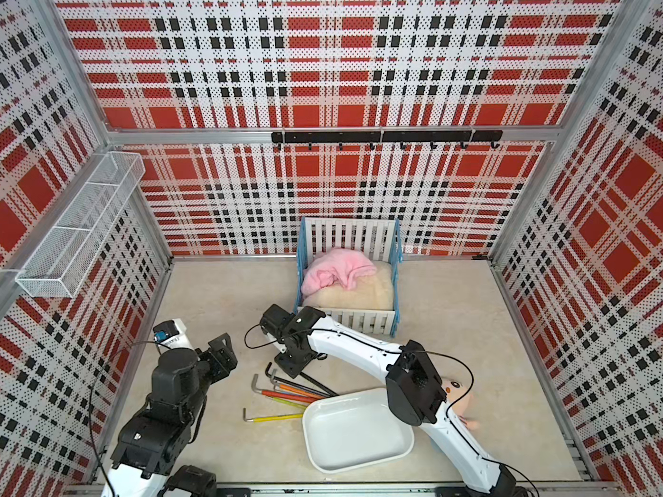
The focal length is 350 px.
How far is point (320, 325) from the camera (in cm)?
67.9
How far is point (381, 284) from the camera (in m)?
1.039
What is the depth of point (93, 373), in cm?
88.0
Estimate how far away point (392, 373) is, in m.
0.566
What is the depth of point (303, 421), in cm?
80.8
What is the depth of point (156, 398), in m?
0.513
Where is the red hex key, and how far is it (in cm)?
(255, 377), 94.2 cm
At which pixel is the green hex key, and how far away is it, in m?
(276, 400), 0.909 m
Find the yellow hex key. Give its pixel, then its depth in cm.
(286, 416), 87.4 cm
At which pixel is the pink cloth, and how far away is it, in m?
(341, 268), 0.983 m
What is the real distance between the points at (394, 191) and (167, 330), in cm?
80.0
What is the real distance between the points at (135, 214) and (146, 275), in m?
0.206
